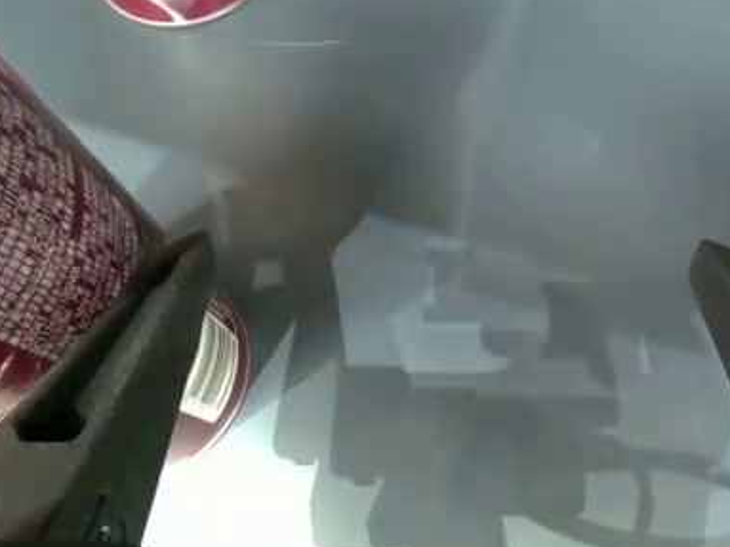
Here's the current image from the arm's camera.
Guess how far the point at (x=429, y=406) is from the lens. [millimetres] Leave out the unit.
186
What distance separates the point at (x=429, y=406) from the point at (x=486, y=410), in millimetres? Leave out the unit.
17
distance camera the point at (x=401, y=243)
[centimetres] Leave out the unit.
20.6
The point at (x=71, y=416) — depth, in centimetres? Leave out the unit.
8.3
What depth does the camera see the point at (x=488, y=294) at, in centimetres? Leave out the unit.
19.8
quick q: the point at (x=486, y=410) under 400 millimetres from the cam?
yep
